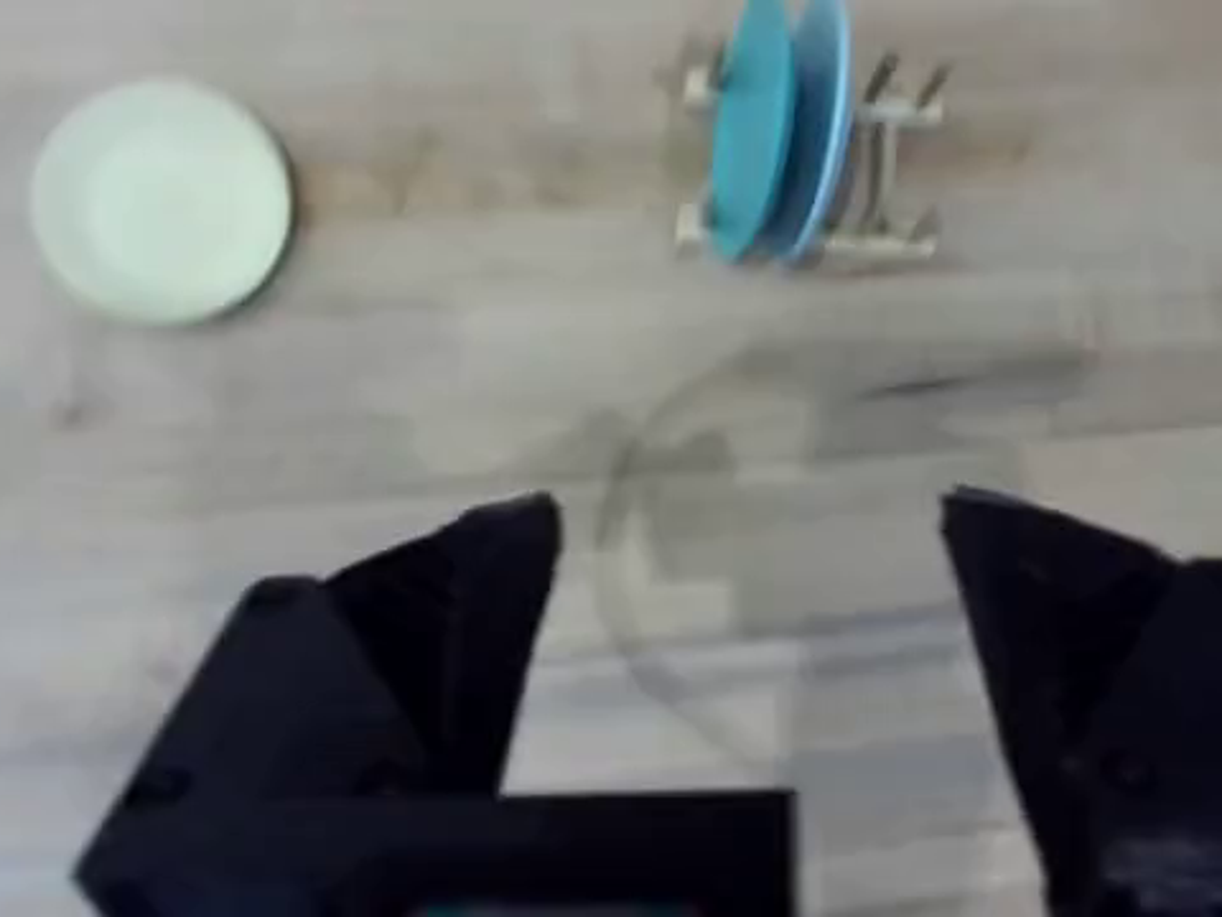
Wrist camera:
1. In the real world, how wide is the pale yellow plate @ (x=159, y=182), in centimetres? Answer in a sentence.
To fit around the pale yellow plate @ (x=159, y=182), the fingers should spread 12 cm.
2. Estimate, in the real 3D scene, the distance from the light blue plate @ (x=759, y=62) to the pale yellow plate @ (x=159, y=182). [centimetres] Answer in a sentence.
From the light blue plate @ (x=759, y=62) to the pale yellow plate @ (x=159, y=182) it is 29 cm.
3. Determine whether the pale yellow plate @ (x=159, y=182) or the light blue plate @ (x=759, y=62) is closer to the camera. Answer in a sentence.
For the pale yellow plate @ (x=159, y=182) versus the light blue plate @ (x=759, y=62), closer to the camera is the light blue plate.
